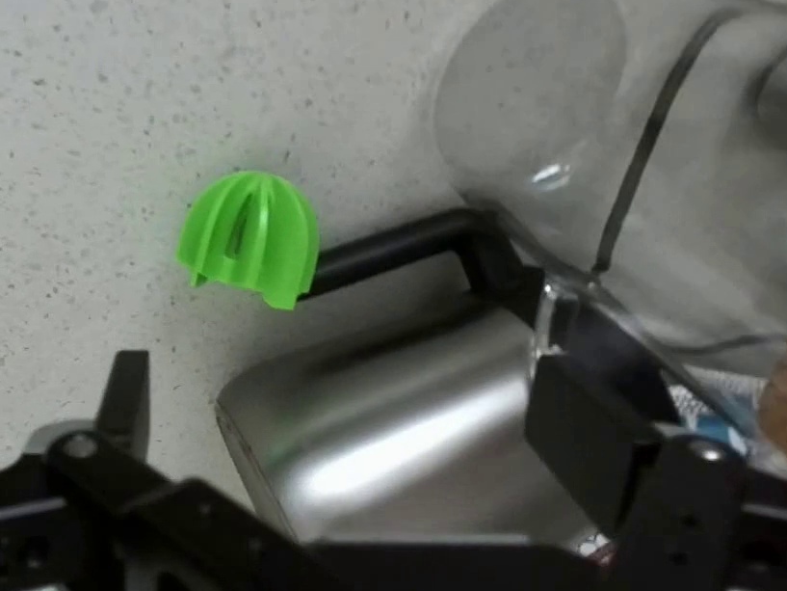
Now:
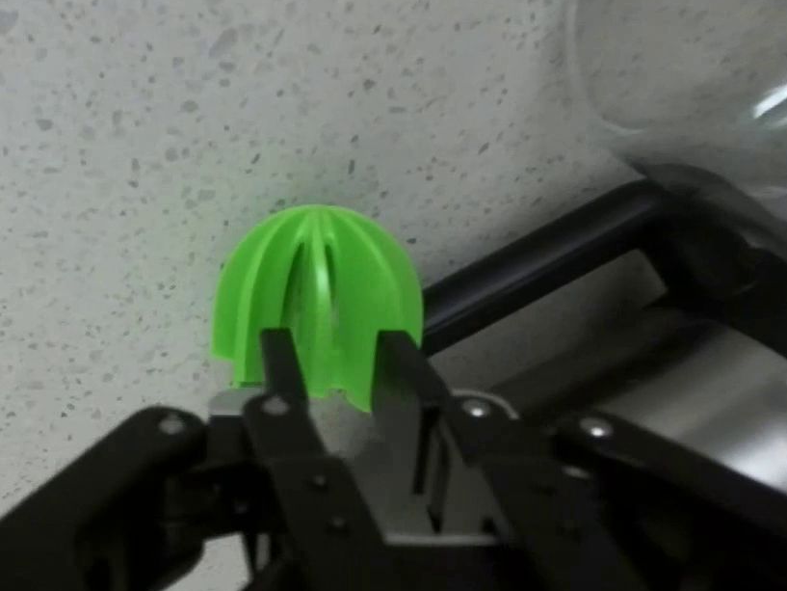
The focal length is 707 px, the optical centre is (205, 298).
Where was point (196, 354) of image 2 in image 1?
[153, 268]
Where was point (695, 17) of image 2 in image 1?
[507, 109]
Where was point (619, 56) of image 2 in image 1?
[460, 123]
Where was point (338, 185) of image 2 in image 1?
[275, 167]
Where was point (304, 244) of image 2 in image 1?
[253, 194]
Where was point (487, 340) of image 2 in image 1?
[350, 305]
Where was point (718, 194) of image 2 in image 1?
[503, 222]
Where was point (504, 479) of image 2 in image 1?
on the gripper
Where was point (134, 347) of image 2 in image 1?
[113, 253]
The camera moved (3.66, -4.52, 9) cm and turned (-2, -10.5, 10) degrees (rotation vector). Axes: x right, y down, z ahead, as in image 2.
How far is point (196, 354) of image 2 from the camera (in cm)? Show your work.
In image 1: (153, 268)
Lens distortion: small
Corrected for the turn = (153, 268) rotated by (2, 10.5, -10) degrees = (276, 241)
Shift in y = 241 - 354 = -113 px
Pixels from centre = 241 - 298 = -57 px
Depth = (focal length · move down - pixels from centre · move ahead) / shift = (707 · (-4.52) - (-57) · 9) / (-113) = (-3195.64 - (-513)) / (-113) = -2682.64 / (-113) = 23.7 cm
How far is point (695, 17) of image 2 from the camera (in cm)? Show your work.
In image 1: (507, 109)
Lens distortion: small
Corrected for the turn = (507, 109) rotated by (2, 10.5, -10) degrees = (633, -6)
Shift in x = 633 - 695 = -62 px
Pixels from centre = 633 - 205 = 428 px
Depth = (focal length · move right - pixels from centre · move ahead) / shift = (707 · 3.66 - 428 · 9) / (-62) = (2587.62 - 3852) / (-62) = -1264.38 / (-62) = 20.4 cm
